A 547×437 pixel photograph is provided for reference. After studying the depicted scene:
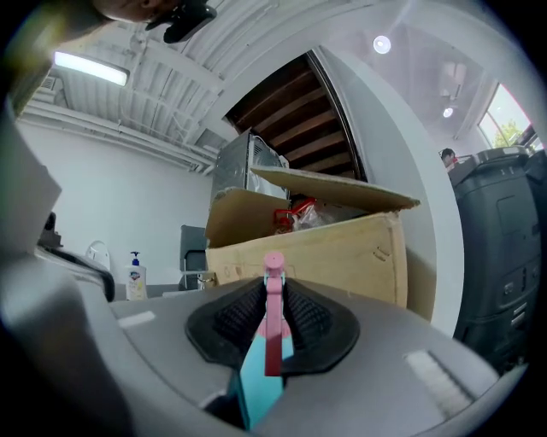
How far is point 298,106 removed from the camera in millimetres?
1175

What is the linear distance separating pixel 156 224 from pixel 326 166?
272.5 centimetres

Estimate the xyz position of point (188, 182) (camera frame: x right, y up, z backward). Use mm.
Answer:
(-1691, 647, -2194)

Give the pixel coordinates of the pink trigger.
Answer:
(273,321)

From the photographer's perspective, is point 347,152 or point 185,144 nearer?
point 347,152

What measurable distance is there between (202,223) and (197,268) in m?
0.852

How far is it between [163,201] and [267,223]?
7.196 feet

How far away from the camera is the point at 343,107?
127.5 centimetres

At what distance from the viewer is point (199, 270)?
6.251ft

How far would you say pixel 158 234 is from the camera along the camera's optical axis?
5.422ft

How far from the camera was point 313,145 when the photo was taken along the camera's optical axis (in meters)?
1.504

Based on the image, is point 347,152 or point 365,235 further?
point 347,152

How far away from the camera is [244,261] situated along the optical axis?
25.6 centimetres

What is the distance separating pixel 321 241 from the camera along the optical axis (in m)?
0.159

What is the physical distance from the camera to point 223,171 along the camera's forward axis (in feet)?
3.297

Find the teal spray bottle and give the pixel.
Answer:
(259, 375)

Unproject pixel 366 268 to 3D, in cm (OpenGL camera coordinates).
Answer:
(10.4, -6.1, -12.5)

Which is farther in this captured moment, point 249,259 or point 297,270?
point 249,259

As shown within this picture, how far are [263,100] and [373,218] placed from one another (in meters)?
1.761
